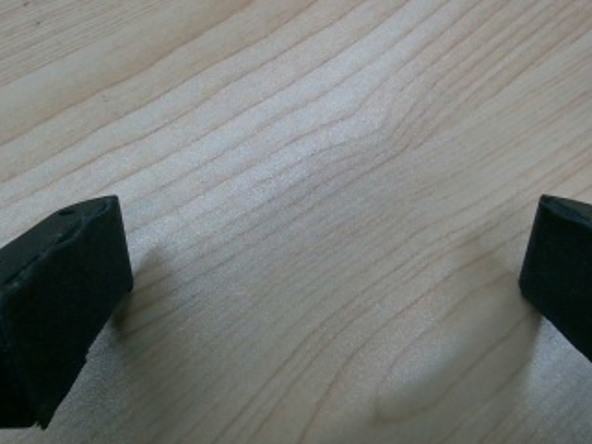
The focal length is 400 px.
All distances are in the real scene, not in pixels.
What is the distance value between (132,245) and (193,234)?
15 millimetres

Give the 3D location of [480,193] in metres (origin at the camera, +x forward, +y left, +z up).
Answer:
(0.106, -0.049, 0.008)

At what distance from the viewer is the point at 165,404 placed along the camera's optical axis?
0.086 metres

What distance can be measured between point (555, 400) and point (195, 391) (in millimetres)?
79

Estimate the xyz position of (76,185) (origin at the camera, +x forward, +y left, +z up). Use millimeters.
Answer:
(105, 58, 9)

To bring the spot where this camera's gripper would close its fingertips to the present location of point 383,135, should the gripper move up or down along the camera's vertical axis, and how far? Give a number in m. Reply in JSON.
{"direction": "up", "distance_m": 0.031}

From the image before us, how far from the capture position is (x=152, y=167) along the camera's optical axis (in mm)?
107

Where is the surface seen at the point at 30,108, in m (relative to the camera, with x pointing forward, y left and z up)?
(0.113, 0.076, 0.033)

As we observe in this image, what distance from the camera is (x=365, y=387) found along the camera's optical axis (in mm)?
88

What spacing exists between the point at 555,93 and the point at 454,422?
98mm

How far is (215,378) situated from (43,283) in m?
0.043

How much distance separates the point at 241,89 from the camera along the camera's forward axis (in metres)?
0.117

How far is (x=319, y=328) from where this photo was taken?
0.093 meters

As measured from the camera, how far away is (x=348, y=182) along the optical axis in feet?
0.349

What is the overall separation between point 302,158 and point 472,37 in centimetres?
7.0

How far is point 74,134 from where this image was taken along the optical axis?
111 mm

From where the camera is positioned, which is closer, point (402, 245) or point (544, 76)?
point (402, 245)

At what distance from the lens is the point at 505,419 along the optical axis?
0.282ft

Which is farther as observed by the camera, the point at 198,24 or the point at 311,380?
the point at 198,24

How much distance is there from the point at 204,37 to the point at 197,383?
0.100 meters

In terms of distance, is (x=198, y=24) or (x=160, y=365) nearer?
(x=160, y=365)

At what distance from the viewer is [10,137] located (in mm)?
110

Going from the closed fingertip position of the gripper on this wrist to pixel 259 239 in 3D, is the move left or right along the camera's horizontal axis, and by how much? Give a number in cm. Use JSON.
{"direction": "left", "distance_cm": 2.0}

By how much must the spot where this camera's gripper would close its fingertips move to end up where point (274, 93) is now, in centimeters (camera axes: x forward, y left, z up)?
(0.4, 1.7, 4.4)

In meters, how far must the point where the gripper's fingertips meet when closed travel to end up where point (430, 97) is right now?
0.052
